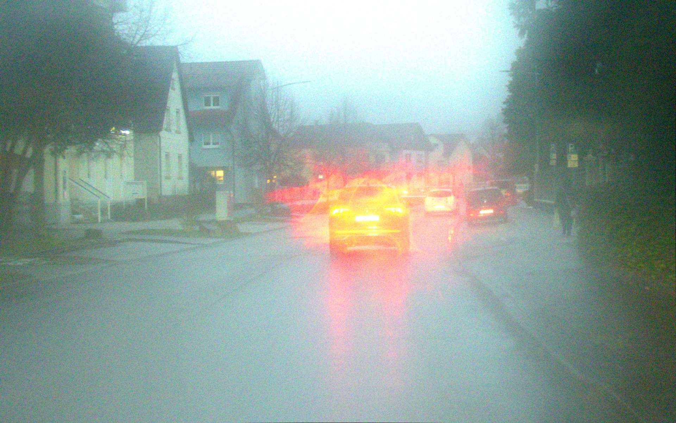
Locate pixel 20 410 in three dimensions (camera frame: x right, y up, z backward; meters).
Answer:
(-2.13, -1.36, -8.15)

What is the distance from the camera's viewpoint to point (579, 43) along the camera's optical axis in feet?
57.4

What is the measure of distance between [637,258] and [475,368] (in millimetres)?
9242

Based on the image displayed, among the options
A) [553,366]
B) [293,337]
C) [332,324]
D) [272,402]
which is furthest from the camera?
[332,324]

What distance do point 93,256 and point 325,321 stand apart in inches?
588

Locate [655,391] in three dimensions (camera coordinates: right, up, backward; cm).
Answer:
(220, -126, -832)

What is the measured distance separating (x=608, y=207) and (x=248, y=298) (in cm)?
740

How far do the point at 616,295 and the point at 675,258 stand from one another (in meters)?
1.92

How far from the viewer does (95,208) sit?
53.8 metres

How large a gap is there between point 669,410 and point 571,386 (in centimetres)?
165

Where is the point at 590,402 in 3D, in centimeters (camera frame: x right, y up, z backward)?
(179, -136, -849)

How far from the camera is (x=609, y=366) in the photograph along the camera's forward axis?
10081mm

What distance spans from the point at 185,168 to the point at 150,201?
45.6ft

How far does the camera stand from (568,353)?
1076 cm

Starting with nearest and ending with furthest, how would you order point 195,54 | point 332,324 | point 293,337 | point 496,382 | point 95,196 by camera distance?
point 496,382, point 293,337, point 332,324, point 195,54, point 95,196

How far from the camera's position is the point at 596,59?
17.4 meters

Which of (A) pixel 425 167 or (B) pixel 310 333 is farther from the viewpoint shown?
(A) pixel 425 167

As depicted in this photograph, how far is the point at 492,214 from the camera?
4755 cm

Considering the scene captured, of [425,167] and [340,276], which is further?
[425,167]

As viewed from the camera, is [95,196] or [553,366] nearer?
[553,366]

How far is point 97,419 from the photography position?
7.92m

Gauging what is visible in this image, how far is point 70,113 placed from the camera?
32.2 metres

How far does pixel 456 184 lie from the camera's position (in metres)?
63.8
